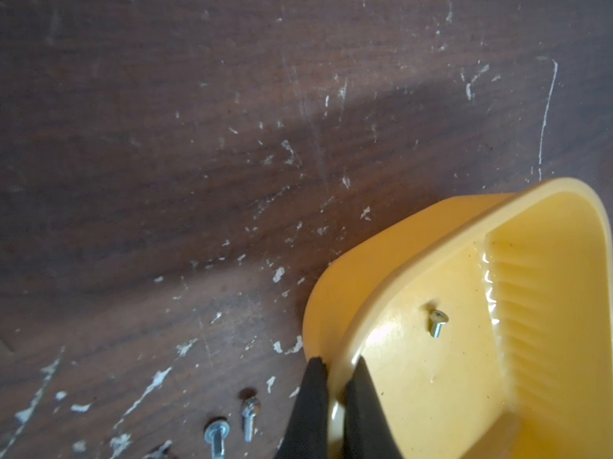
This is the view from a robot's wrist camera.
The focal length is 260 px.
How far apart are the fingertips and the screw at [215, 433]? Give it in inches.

3.3

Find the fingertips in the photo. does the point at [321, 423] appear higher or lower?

lower

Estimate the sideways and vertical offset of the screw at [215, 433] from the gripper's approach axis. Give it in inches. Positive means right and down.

(-2.3, 2.4)

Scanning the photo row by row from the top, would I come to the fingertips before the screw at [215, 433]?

yes

